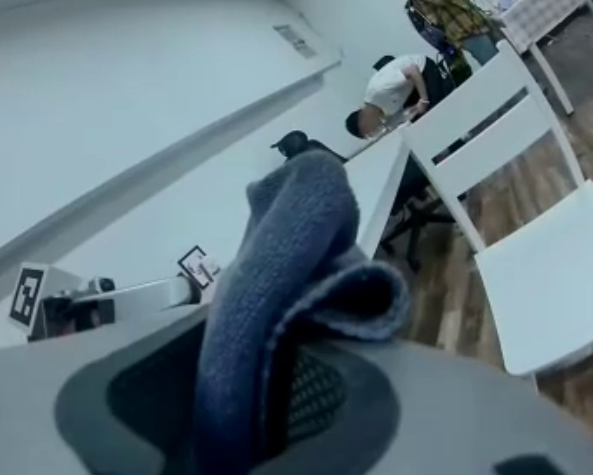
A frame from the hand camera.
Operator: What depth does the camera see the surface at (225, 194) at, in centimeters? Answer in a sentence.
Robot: The depth is 157.0 centimeters.
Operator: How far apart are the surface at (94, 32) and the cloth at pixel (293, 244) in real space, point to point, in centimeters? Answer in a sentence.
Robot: The distance is about 207.7 centimeters.
